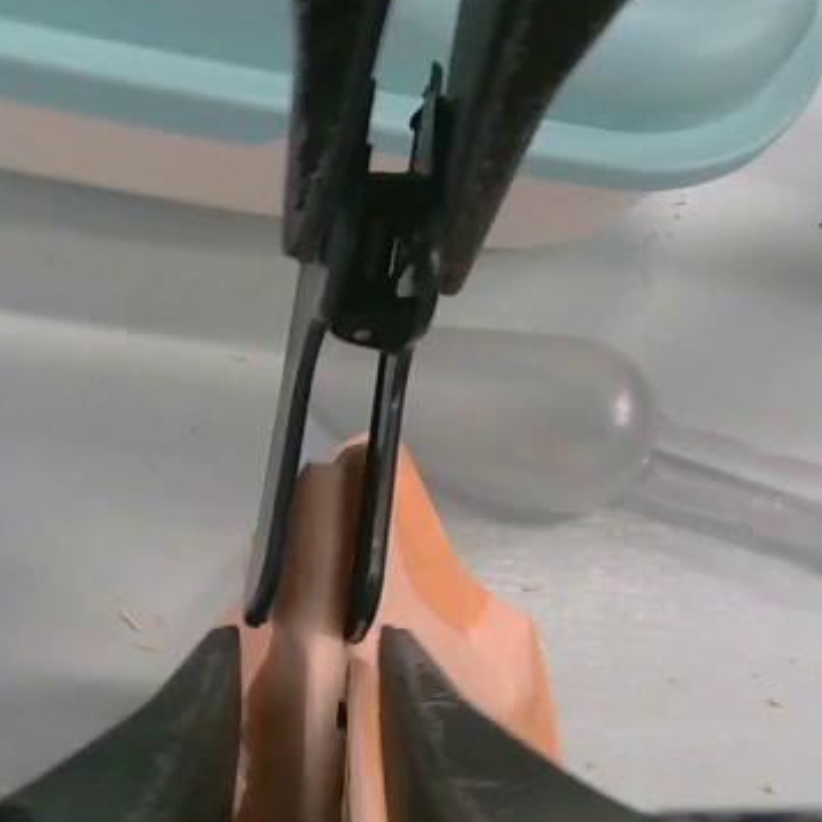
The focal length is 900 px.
> How far is it, along the gripper's heading, from the fingertips to the scoop in inches? No need to be exact. Format: JSON
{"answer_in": 5}
> In which direction and by how much should the end effector translate sideways to align with the scoop in inches? No need to be exact. Format: JSON Use signs: + is right.
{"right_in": 3}
> How far should I advance the hand so its fingertips are level with the litter box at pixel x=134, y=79 in inches? No need to be exact. Format: JSON
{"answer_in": 6}
> Estimate how far the litter box sits to the left or right of the gripper tips. Measure in inches. No need to be exact. Format: JSON Positive means right.
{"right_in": -2}
